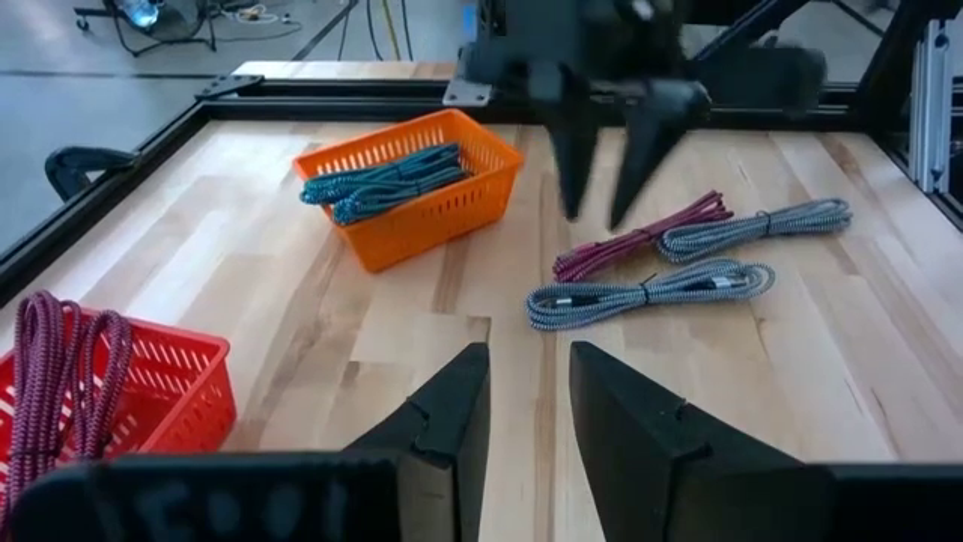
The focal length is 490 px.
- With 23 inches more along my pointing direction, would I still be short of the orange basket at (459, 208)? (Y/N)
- N.
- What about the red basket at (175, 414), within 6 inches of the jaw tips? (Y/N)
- N.
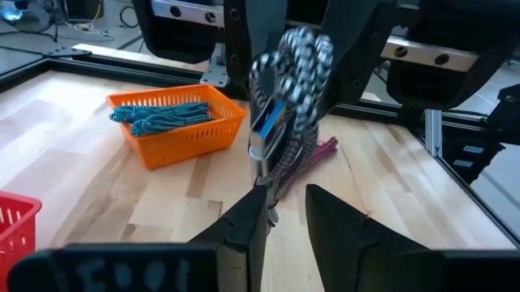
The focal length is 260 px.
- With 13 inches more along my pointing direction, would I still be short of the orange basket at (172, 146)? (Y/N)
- N.
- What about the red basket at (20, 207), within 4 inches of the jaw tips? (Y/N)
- N.
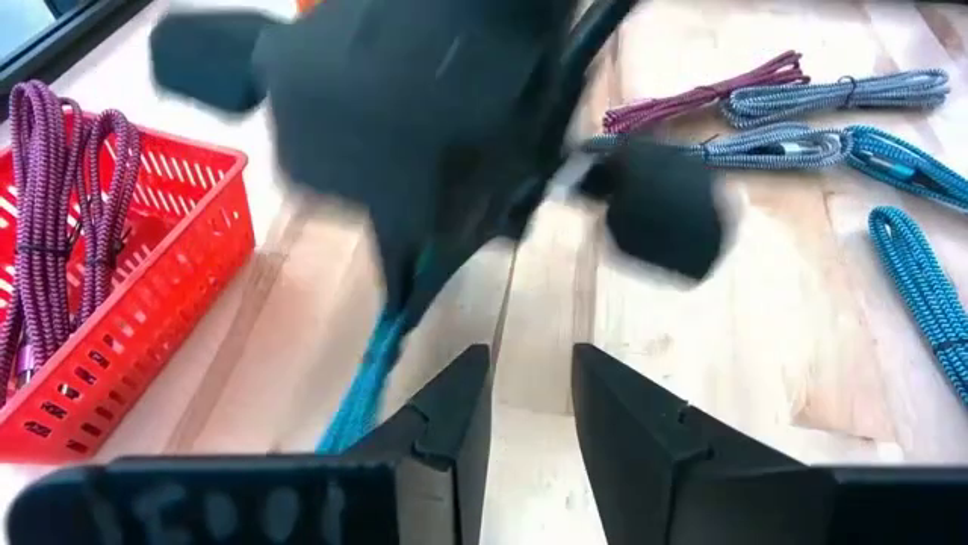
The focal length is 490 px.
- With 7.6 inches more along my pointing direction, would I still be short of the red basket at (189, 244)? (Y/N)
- N.
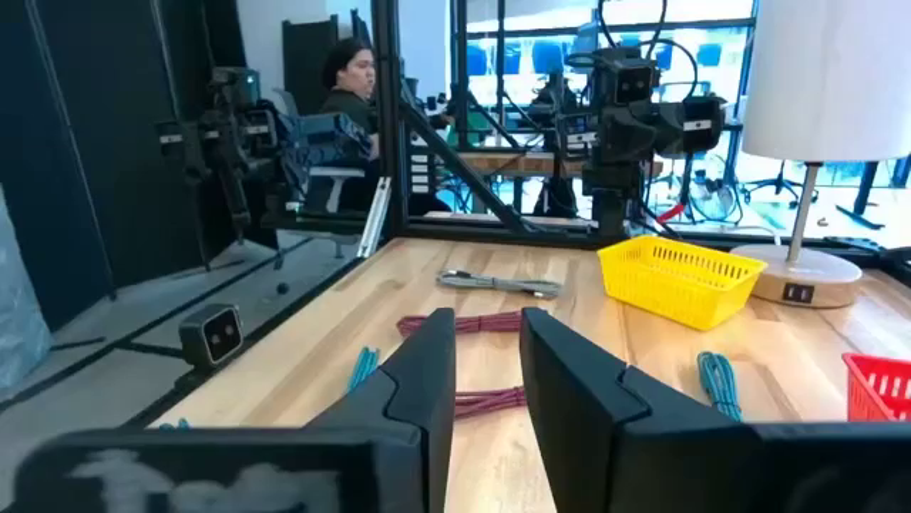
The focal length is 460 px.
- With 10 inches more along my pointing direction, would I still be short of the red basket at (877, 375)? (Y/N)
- N.
